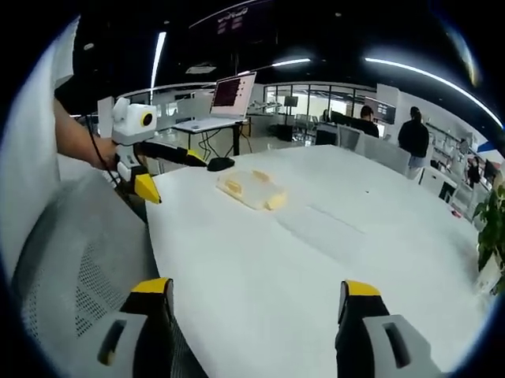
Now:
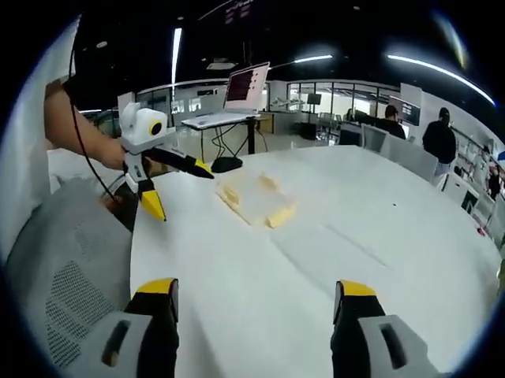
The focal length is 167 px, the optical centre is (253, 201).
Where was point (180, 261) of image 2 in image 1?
[201, 239]
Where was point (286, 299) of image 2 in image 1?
[293, 257]
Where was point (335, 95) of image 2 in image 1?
[312, 97]
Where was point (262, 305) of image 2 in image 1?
[277, 263]
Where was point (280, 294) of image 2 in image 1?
[288, 254]
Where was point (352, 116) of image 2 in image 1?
[328, 116]
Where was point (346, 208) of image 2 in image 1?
[327, 194]
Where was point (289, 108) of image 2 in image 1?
[266, 110]
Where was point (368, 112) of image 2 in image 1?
[344, 112]
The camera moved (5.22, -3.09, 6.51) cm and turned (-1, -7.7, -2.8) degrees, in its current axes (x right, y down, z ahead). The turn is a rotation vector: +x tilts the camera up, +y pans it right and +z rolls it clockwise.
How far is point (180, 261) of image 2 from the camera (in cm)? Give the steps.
In image 1: (201, 239)
Lens distortion: too large to triangulate
Depth by eye ≈ 21.9 cm
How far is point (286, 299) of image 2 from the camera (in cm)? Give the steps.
In image 1: (293, 257)
Lens distortion: too large to triangulate
Depth by eye ≈ 17.2 cm
